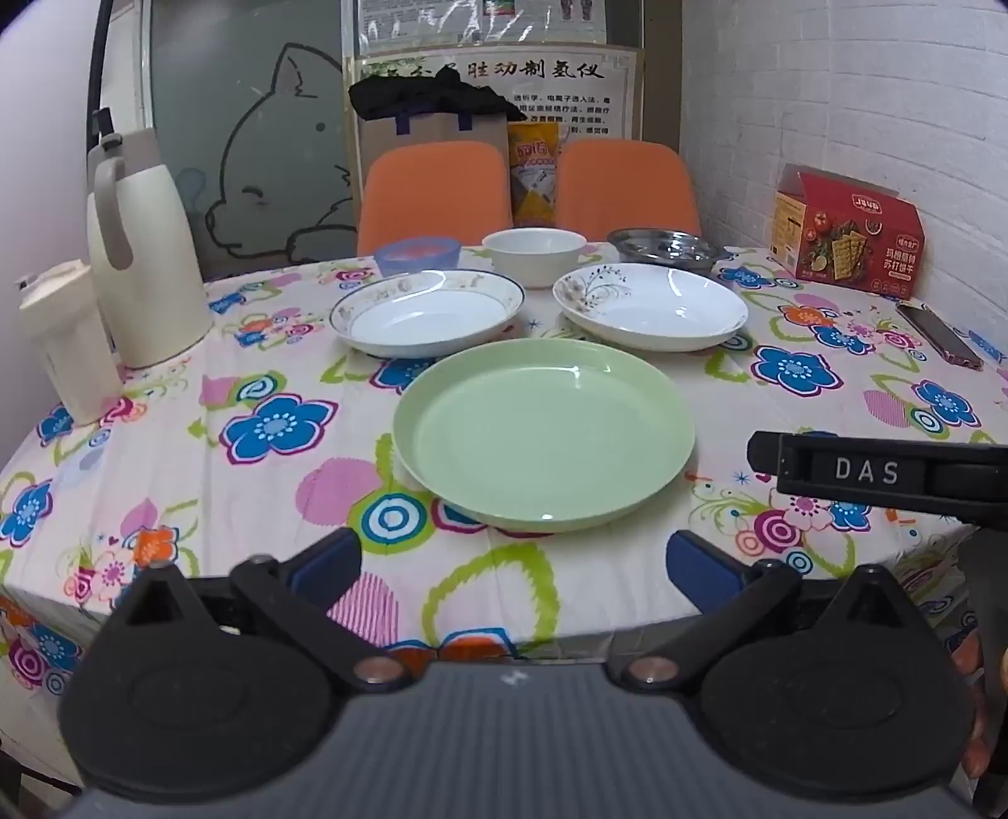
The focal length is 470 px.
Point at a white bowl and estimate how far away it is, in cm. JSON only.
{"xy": [536, 256], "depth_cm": 44.5}
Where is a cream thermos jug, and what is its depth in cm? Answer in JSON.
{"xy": [142, 252], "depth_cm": 32.8}
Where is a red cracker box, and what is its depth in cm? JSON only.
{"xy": [848, 234], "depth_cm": 49.3}
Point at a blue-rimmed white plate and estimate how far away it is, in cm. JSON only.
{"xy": [429, 312], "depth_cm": 43.5}
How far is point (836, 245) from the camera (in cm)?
50.8
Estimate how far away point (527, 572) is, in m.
0.20
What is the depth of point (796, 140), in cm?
73.9
